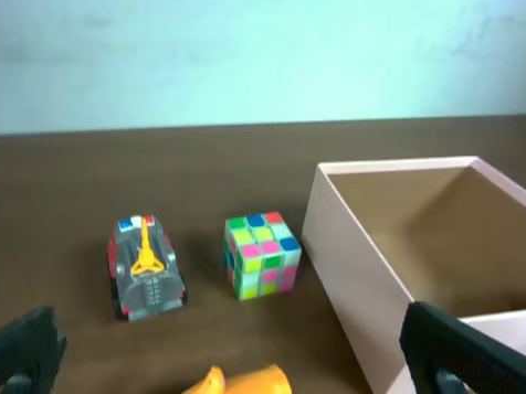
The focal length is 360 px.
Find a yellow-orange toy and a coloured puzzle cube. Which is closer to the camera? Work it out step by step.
Yellow-orange toy: pixel (270, 377), depth: about 22.1 cm
Coloured puzzle cube: pixel (262, 248), depth: about 31.8 cm
Compare the depths: 22.1 < 31.8
Closer: yellow-orange toy
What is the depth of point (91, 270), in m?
0.357
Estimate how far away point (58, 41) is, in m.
0.526
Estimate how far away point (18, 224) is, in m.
0.405
